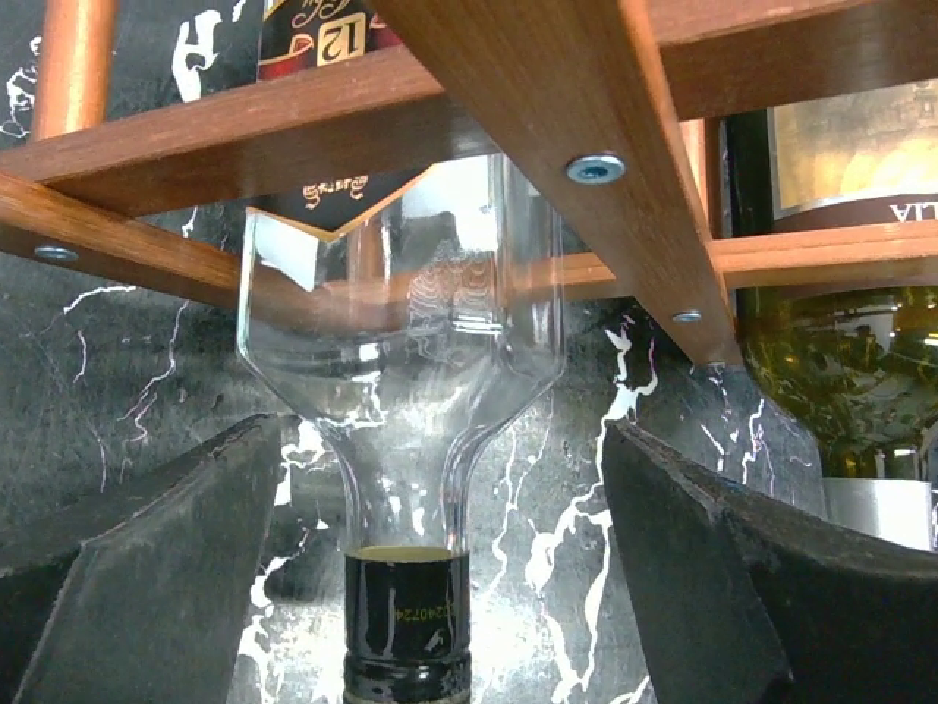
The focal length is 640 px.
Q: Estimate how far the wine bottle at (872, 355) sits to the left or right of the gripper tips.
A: Right 5.0in.
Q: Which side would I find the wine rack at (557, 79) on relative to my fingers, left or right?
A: Right.
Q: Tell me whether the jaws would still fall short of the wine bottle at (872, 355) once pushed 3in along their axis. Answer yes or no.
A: No.
